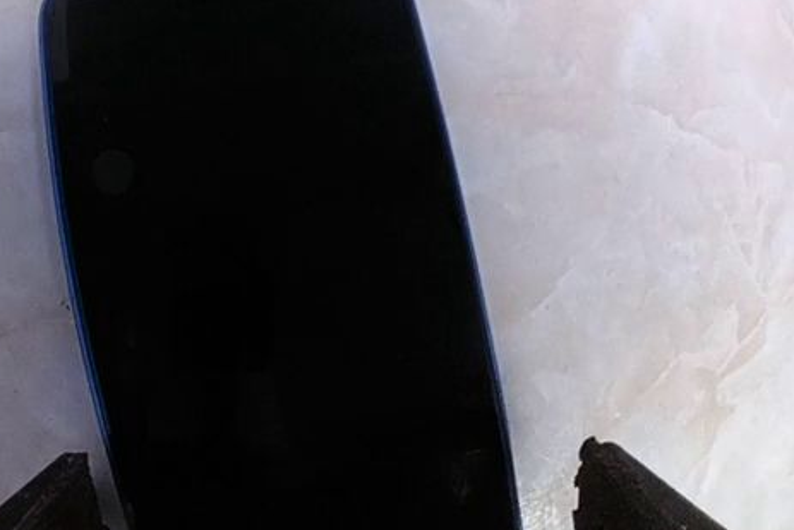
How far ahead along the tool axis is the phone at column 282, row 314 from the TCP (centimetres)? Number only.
2.0
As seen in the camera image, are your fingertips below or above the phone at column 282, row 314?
below
